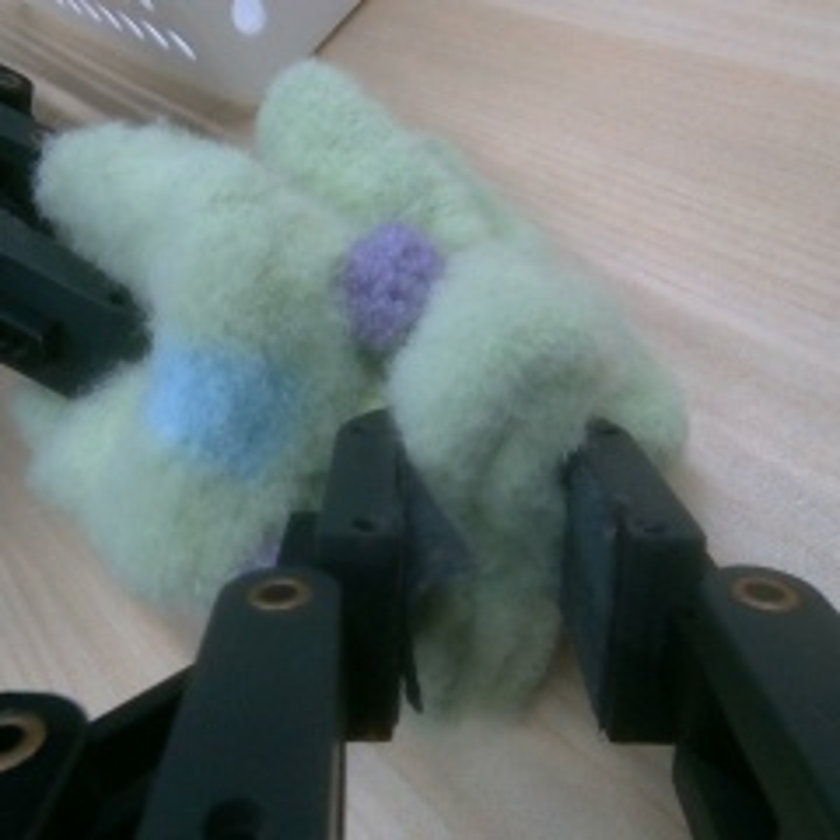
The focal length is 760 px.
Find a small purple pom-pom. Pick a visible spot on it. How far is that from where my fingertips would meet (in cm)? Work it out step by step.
Where the fingertips would meet: pixel (464, 478), depth ≈ 11.2 cm
Small purple pom-pom: pixel (393, 271), depth ≈ 9.8 cm
Forward = object depth - fingertip depth = 9.8 - 11.2 = -1.4 cm
Right of the fingertips ≈ -1.0 cm
Down from the fingertips ≈ -2.8 cm
Straight-line distance = √(forward² + right² + down²) = √((-1.4)² + (-1.0)² + (-2.8)²) = 3.3 cm
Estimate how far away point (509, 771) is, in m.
0.11
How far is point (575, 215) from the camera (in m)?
0.15
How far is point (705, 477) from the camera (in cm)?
11.4
